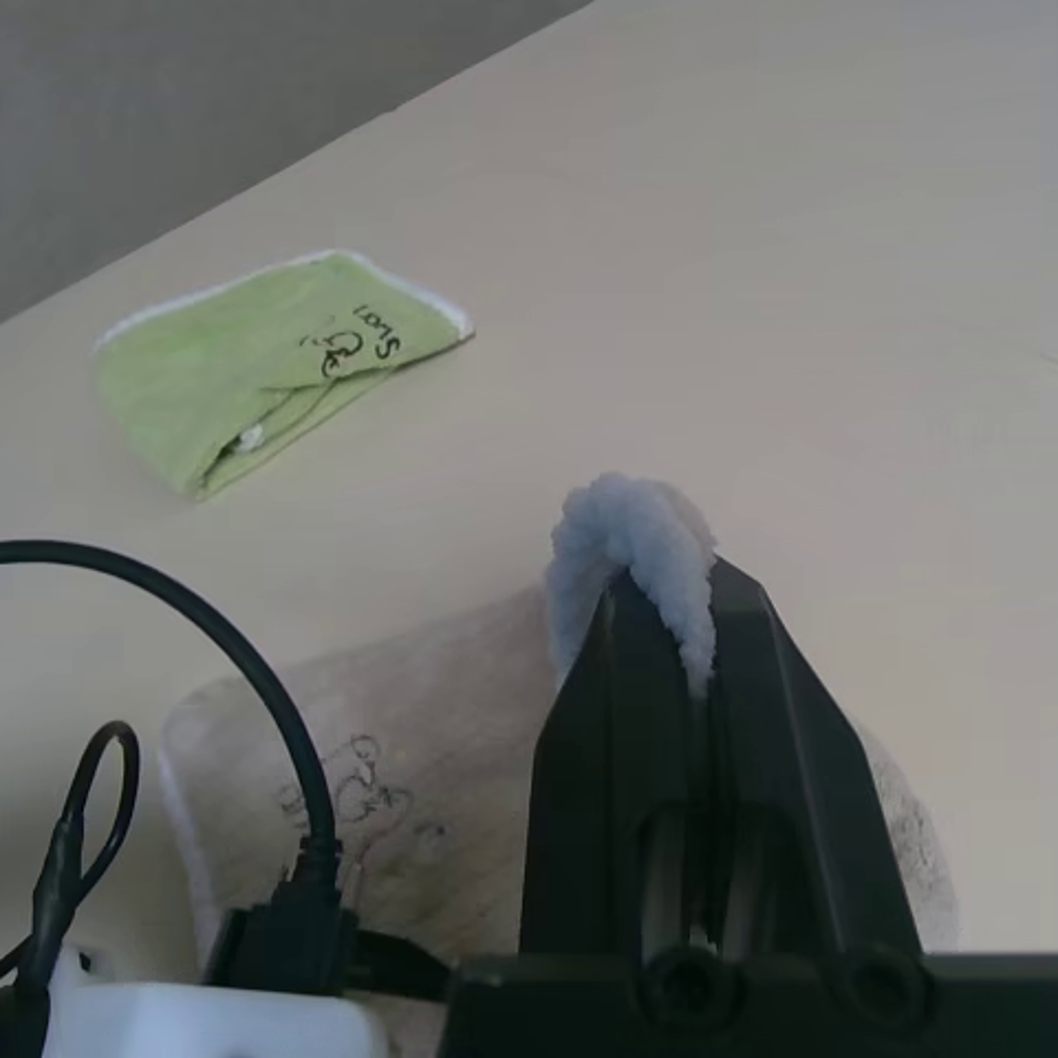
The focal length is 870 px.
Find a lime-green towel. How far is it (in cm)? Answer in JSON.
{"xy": [212, 375], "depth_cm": 44.7}
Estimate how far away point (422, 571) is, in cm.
38.5
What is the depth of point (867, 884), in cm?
7.4
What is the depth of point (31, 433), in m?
0.509
